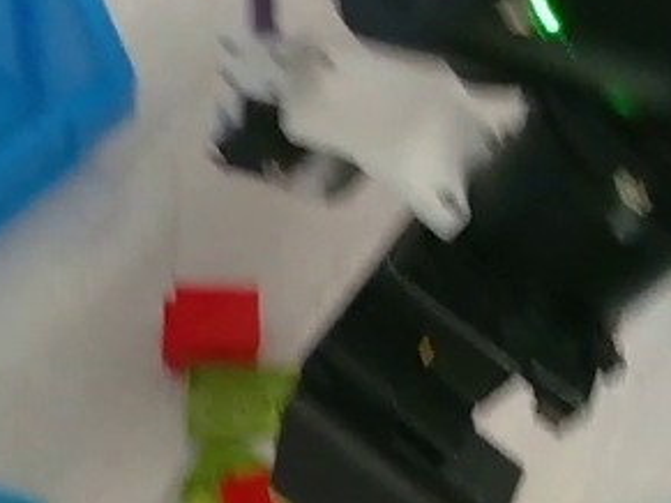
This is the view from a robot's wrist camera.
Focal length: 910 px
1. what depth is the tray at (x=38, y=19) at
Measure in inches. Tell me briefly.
17.2 in or so.
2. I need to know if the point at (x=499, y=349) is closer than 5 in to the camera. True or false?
false
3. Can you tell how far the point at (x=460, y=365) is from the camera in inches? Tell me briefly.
8.9 in, roughly.
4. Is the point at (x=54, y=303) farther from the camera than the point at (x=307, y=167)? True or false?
true
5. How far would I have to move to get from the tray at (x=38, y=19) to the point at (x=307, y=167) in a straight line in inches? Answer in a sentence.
I get 9.7 in.
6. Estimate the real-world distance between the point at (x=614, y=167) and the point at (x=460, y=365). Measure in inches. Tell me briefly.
Roughly 2.3 in in a straight line.
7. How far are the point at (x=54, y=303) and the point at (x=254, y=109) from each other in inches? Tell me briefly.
About 8.5 in, straight-line.
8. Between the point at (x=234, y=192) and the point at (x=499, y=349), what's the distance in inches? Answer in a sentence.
They're about 10.9 in apart.
